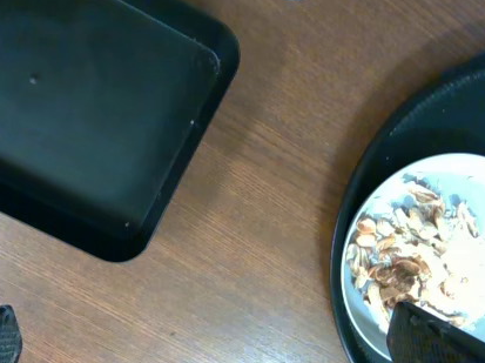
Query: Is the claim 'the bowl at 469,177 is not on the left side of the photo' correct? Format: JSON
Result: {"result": "yes"}
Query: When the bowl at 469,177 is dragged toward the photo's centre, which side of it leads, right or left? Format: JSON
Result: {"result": "left"}
